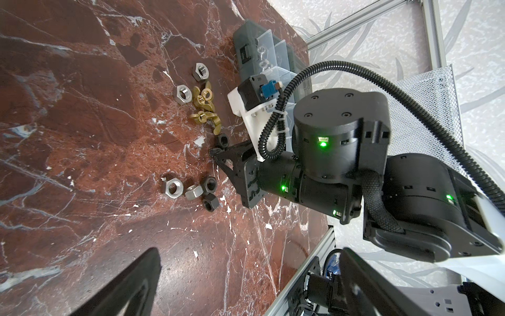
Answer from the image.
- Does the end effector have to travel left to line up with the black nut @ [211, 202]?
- yes
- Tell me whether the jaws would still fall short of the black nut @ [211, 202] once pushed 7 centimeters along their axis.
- yes
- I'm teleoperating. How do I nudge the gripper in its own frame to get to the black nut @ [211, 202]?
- left by 5.6 centimeters, down by 8.5 centimeters, forward by 14.6 centimeters
